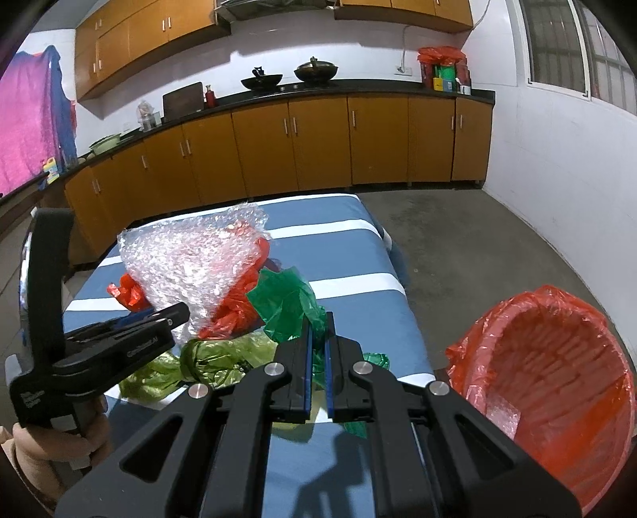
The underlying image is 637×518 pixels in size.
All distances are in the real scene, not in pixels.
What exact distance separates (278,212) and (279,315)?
0.33m

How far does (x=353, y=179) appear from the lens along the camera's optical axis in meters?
1.62

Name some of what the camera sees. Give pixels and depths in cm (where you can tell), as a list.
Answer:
- bubble wrap (191, 263): 22.5 cm
- red bag (549, 383)
- dark-green plastic bag (286, 303): 12.3 cm

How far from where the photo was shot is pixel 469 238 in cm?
115.8

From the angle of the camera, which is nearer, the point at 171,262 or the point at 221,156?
the point at 171,262

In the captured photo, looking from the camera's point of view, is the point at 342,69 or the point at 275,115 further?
the point at 342,69

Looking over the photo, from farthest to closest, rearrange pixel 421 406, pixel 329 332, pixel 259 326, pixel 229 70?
1. pixel 229 70
2. pixel 259 326
3. pixel 329 332
4. pixel 421 406

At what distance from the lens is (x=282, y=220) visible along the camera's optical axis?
0.40m

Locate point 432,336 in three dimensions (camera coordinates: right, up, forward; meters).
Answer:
(0.381, -0.257, 0.736)

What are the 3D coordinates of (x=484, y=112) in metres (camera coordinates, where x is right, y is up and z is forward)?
(1.231, 1.094, 1.274)

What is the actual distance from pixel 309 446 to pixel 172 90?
98.62 inches

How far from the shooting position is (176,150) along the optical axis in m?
1.39

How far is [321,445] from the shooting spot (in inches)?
5.23

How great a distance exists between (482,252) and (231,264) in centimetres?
123.7

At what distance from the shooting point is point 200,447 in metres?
0.05

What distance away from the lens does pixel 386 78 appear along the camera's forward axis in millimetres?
1600

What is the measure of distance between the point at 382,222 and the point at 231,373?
4.193ft

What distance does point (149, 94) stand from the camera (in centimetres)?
148.2
